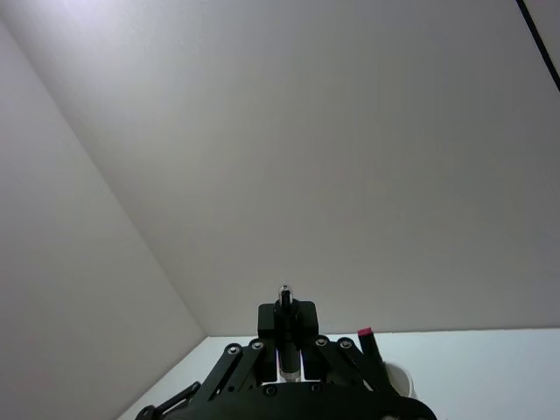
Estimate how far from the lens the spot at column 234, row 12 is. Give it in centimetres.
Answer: Roughly 46.7 cm.
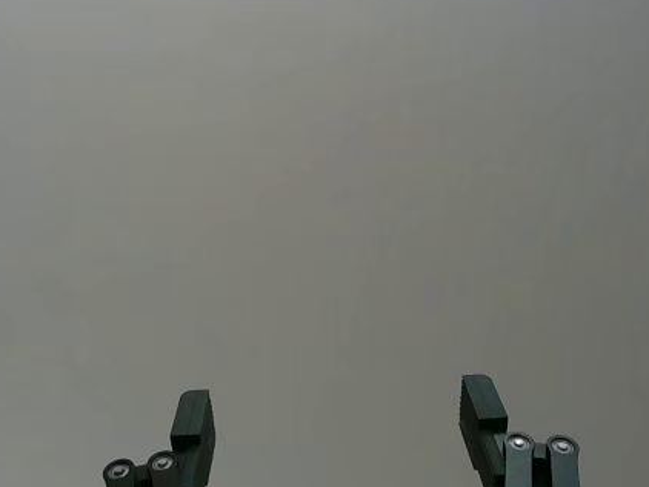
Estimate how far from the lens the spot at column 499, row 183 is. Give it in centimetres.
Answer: Roughly 36.2 cm.
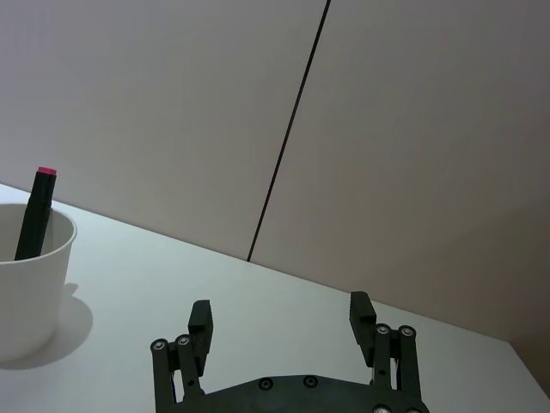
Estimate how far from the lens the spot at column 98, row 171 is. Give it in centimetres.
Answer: Roughly 49.7 cm.
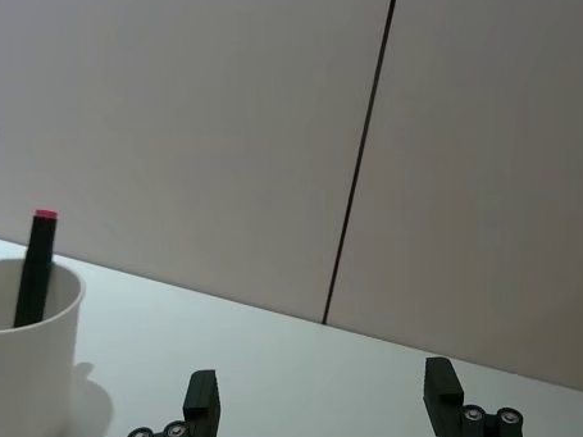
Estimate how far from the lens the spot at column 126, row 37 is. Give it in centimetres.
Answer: Roughly 48.4 cm.
